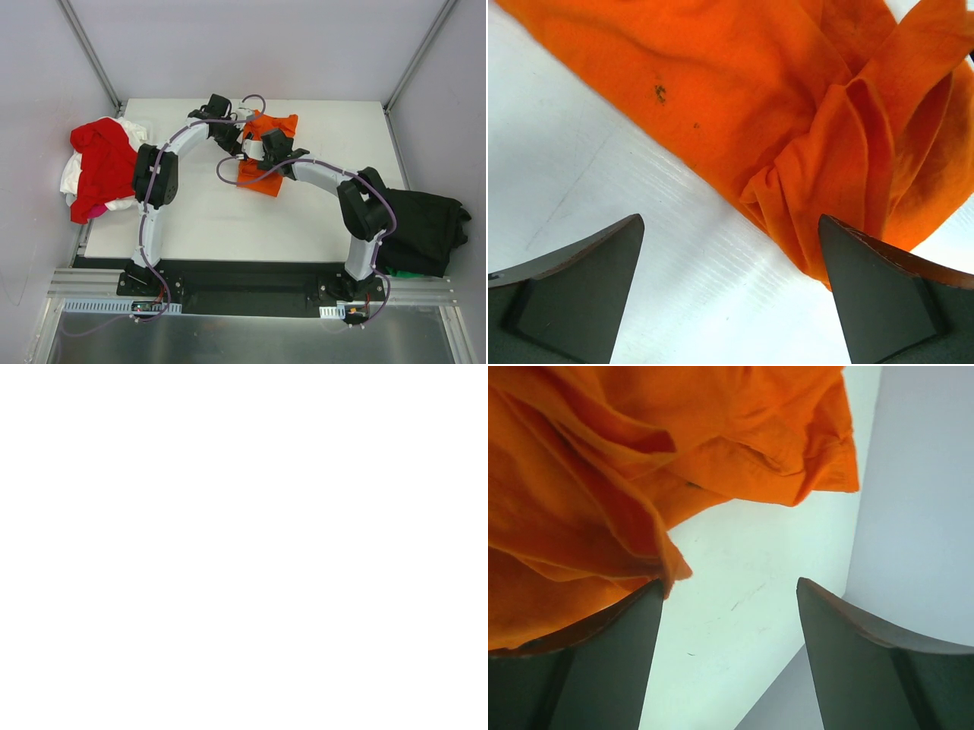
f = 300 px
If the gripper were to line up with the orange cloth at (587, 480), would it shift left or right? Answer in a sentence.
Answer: To bring the tool in line with the orange cloth at (587, 480), nudge it left.
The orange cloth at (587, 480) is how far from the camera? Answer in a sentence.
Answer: Measured from the camera, the orange cloth at (587, 480) is 113 mm away.
